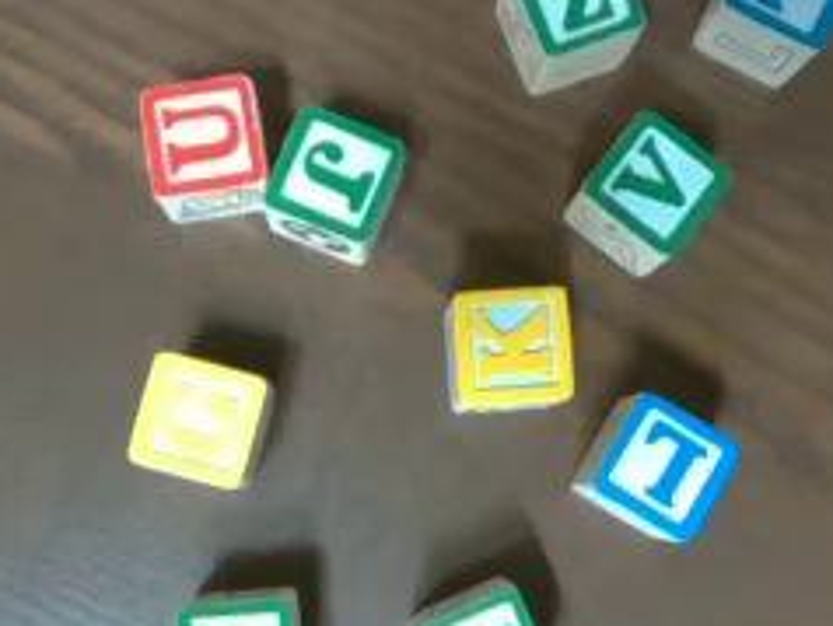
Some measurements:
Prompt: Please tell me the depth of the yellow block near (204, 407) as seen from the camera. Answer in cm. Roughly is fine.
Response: 29cm.

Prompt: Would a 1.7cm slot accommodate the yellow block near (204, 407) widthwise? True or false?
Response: False.

